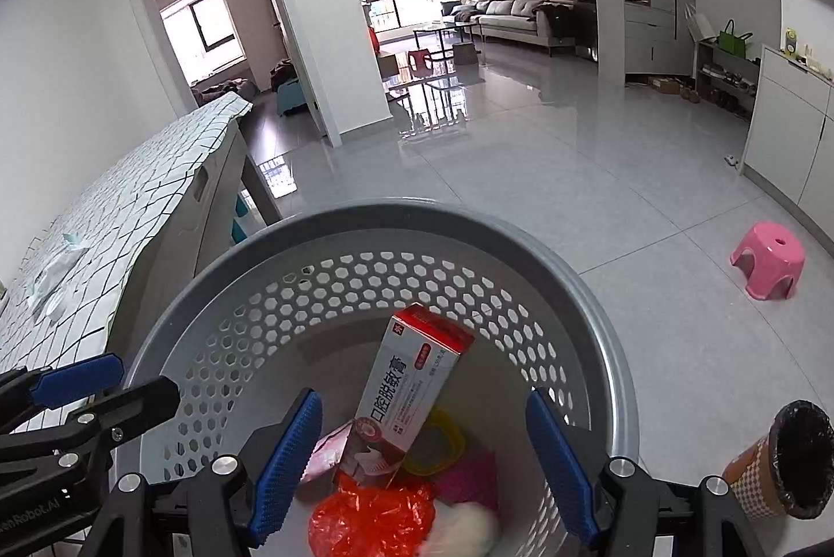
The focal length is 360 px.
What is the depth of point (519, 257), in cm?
16.8
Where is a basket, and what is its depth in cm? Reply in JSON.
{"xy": [292, 310], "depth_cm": 25.2}
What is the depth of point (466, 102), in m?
2.234
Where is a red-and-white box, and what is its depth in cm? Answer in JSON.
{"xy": [420, 352], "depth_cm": 22.9}
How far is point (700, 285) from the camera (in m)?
0.939
